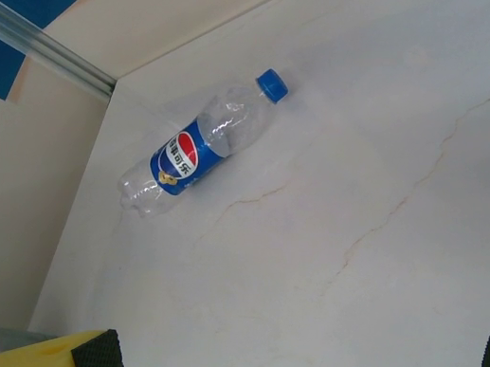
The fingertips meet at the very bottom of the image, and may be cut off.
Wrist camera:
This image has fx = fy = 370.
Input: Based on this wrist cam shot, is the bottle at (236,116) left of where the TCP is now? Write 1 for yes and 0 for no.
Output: 1
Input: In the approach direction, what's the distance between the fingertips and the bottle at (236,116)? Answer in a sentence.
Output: Along where the gripper points, the separation between its tips and the bottle at (236,116) is 316 mm.
